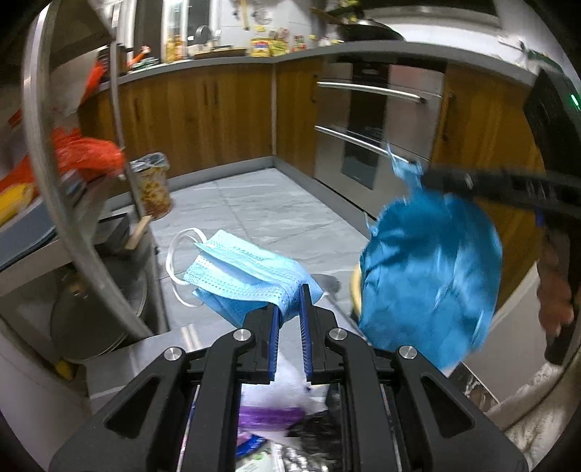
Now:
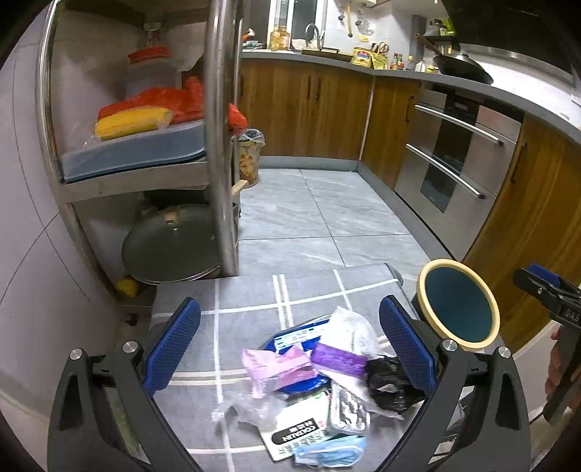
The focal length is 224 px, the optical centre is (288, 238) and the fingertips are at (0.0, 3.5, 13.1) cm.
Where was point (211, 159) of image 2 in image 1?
[61, 235]
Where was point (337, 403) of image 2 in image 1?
[280, 464]
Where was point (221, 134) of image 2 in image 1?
[61, 204]
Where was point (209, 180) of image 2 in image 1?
[70, 257]
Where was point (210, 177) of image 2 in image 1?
[69, 253]
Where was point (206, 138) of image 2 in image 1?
[50, 214]
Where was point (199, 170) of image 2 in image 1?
[58, 249]
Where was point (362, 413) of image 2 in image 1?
[315, 467]
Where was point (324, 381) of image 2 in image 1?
[261, 441]
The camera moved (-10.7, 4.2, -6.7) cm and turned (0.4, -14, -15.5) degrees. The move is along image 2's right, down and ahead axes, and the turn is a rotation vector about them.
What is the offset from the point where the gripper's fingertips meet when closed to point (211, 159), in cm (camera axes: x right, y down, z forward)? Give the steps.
Same point in image 1: (61, 235)
Lens distortion: too large to triangulate
Depth by eye ≈ 29.0 cm
Right of the camera ≈ -11.0 cm
Down from the camera ≈ -11.2 cm
From the fingertips = (right, down, depth) - fingertips = (-11.0, -11.2, 29.0) - (0.0, 3.5, 13.1) = (-11.0, -14.7, 15.9) cm
Between the fingers? no
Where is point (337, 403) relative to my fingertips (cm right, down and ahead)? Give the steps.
Same point in image 1: (280, 464)
Lens distortion: too large to triangulate
Depth by eye ≈ 23.9 cm
Right of the camera ≈ 6.8 cm
Down from the camera ≈ 22.8 cm
From the fingertips = (right, down, depth) - fingertips = (6.8, 22.8, 23.9) - (0.0, 3.5, 13.1) = (6.8, 19.3, 10.8) cm
Between the fingers? no
